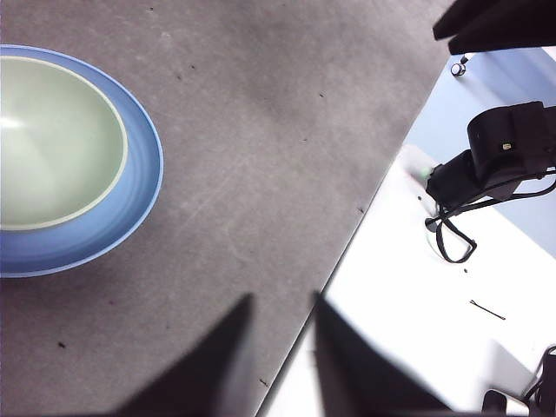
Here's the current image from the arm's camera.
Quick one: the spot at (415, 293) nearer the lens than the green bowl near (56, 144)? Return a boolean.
False
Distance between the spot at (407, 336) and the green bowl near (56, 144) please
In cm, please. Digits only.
38.1
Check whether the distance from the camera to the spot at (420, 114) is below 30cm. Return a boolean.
False
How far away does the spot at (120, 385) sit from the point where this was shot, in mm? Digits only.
290
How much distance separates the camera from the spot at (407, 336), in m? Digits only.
0.418
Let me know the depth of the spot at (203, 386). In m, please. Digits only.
0.080
